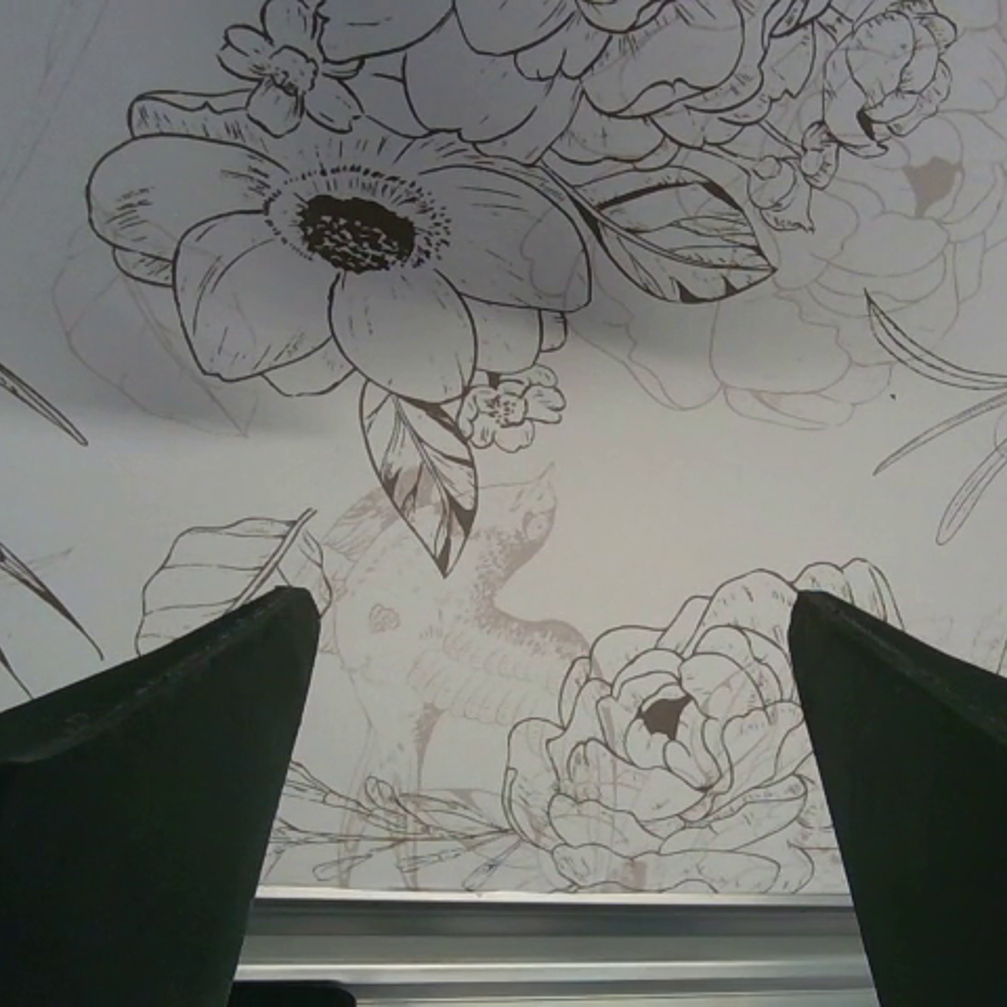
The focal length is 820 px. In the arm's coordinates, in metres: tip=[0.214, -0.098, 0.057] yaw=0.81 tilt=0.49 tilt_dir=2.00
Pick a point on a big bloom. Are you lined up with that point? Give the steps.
Big bloom: at (322, 256)
Spot straight below the gripper: (489, 490)
Gap right in the picture ≈ -0.033 m
Gap up in the picture ≈ 0.055 m
Picture right, in the arm's axes = (cos(yaw), sin(yaw)) = (cos(0.81), sin(0.81)) = (0.689, 0.724)
Picture up, in the arm's axes = (-sin(yaw), cos(yaw)) = (-0.724, 0.689)
Move = gap right × picture right + gap up × picture up = -0.033 × (0.689, 0.724) + 0.055 × (-0.724, 0.689) = (-0.063, 0.014) m
Target = tip + move = (0.214, -0.098) + (-0.063, 0.014) = (0.151, -0.084) m
Length of the move = √((-0.063)² + 0.014²) = 0.065 m
Lined up (within 0.02 m)? 0.065 ≥ 0.02, so no
